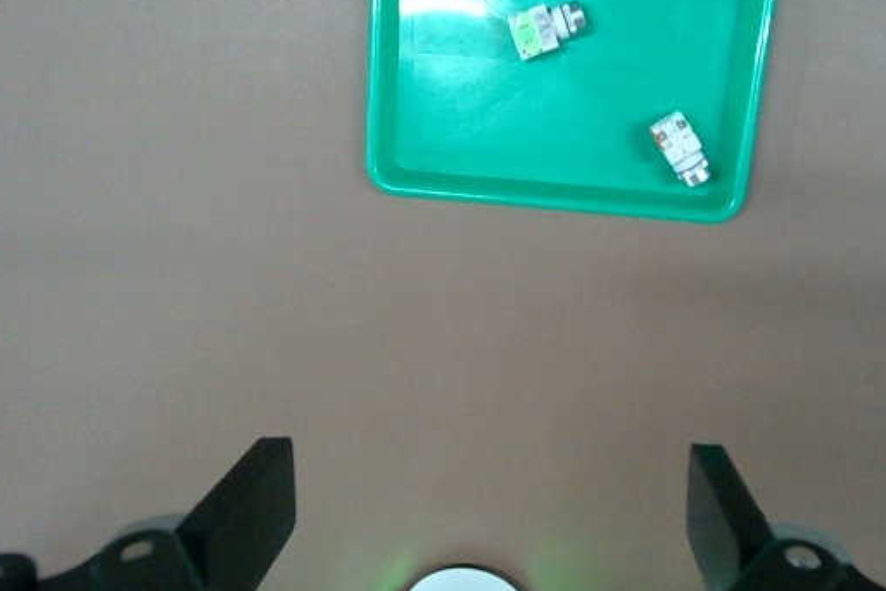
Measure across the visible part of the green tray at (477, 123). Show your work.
True span ≈ 33.5 cm
Opposite edges: (372, 40), (762, 73)
Apparent span = √((762 − 372)² + (73 − 40)²) = 391 px
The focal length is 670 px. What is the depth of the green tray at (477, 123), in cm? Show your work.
Distance = focal length × true span ÷ apparent span = 670 × 33.5 ÷ 391 = 57.4 cm
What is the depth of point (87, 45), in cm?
60.9
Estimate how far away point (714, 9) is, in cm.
57.6
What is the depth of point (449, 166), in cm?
62.1
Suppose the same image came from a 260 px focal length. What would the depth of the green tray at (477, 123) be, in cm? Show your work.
Distance = focal length × true span ÷ apparent span = 260 × 33.5 ÷ 391 = 22.3 cm
